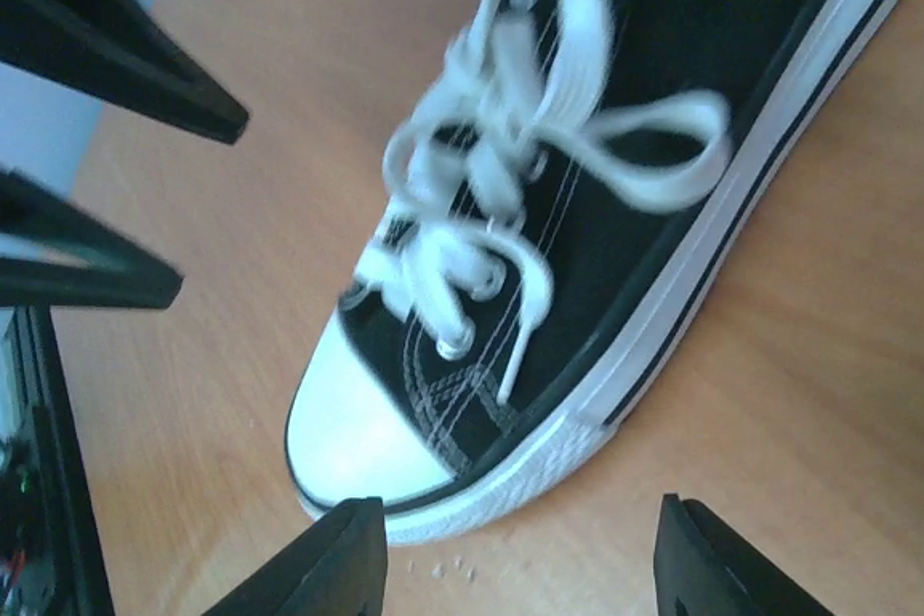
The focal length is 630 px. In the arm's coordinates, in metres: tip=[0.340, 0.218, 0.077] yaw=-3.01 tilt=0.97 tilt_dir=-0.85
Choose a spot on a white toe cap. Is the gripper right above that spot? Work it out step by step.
White toe cap: pixel (349, 445)
Going straight down, the gripper lands at: (711, 525)
Offset right in the image: about -0.082 m
Offset up in the image: about 0.020 m
Image right, in the arm's axes = (cos(yaw), sin(yaw)) = (cos(-3.01), sin(-3.01)) = (-0.991, -0.131)
Image up, in the arm's axes = (-sin(yaw), cos(yaw)) = (0.131, -0.991)
Move = offset right * image right + offset up * image up = -0.082 * (-0.991, -0.131) + 0.020 * (0.131, -0.991) = (0.084, -0.009) m
New position = tip + move = (0.340, 0.218) + (0.084, -0.009) = (0.424, 0.209) m
Distance to move = sqrt(0.084^2 + (-0.009)^2) = 0.084 m
Lined up (within 0.02 m)? 0.084 >= 0.02, so no
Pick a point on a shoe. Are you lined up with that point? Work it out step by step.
Shoe: pixel (620, 101)
Going straight down, the gripper lands at: (711, 525)
Offset right in the image: about 0.001 m
Offset up in the image: about 0.097 m
Image right, in the arm's axes = (cos(yaw), sin(yaw)) = (cos(-3.01), sin(-3.01)) = (-0.991, -0.131)
Image up, in the arm's axes = (-sin(yaw), cos(yaw)) = (0.131, -0.991)
Move = offset right * image right + offset up * image up = 0.001 * (-0.991, -0.131) + 0.097 * (0.131, -0.991) = (0.012, -0.096) m
New position = tip + move = (0.340, 0.218) + (0.012, -0.096) = (0.352, 0.122) m
Distance to move = sqrt(0.012^2 + (-0.096)^2) = 0.097 m
Lined up (within 0.02 m)? 0.097 >= 0.02, so no
